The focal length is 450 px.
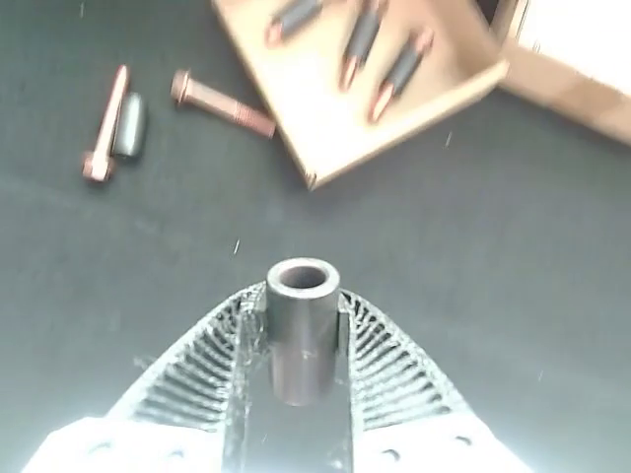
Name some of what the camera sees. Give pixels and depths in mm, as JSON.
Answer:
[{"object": "loose sleeve", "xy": [129, 124], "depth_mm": 298}, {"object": "bare bolt", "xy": [222, 103], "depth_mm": 315}, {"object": "paper-filled box", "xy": [582, 50], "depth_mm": 320}]

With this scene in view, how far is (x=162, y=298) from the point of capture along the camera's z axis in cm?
31.4

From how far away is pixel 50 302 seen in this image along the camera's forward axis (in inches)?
12.01

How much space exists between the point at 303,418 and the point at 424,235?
157mm

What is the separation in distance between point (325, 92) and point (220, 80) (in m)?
0.076

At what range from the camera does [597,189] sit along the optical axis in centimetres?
35.0

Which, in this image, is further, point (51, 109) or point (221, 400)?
point (51, 109)

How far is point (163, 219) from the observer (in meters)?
0.314

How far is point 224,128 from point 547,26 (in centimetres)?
23.5

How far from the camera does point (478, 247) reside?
33.5 centimetres

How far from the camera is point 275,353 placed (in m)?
0.124

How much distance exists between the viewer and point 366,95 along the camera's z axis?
1.084 ft

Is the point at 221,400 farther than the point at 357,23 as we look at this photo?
No

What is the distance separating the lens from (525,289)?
0.337 m

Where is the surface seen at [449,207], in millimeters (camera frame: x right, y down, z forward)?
(102, -17, 333)

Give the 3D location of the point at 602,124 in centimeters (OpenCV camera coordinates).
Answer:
(22.8, -8.3, 35.3)

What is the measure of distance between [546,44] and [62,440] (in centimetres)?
34.7
